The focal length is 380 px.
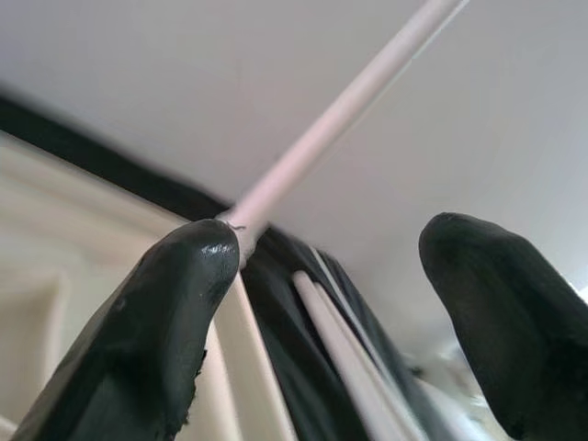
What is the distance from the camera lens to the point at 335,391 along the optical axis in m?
0.414

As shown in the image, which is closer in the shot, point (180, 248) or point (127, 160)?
point (180, 248)

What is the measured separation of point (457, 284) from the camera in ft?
0.279

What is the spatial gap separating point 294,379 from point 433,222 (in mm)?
334

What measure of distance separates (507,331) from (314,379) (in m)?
0.381

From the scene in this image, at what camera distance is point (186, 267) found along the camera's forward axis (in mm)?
73

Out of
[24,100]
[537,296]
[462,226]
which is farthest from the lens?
[24,100]

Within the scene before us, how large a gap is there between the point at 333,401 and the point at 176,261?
38.5 centimetres

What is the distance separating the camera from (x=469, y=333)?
8.0 centimetres

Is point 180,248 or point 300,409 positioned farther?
point 300,409

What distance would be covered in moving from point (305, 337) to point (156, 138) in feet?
0.977

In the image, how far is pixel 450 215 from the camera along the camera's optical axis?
0.098m

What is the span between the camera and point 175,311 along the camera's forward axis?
0.212 ft

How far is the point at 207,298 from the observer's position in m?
0.080

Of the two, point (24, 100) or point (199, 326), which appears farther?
point (24, 100)

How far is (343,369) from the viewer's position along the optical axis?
436 mm

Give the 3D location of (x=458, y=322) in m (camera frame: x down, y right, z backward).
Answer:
(0.024, 0.037, -0.085)

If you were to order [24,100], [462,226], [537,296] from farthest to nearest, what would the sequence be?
[24,100] > [462,226] > [537,296]

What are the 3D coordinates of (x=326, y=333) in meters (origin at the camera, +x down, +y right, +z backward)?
(0.146, 0.036, -0.478)

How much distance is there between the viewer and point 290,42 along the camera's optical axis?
0.436m

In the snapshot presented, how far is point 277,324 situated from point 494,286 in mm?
397

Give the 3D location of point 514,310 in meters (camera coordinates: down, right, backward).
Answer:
(0.016, 0.038, -0.066)

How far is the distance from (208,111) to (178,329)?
0.414m
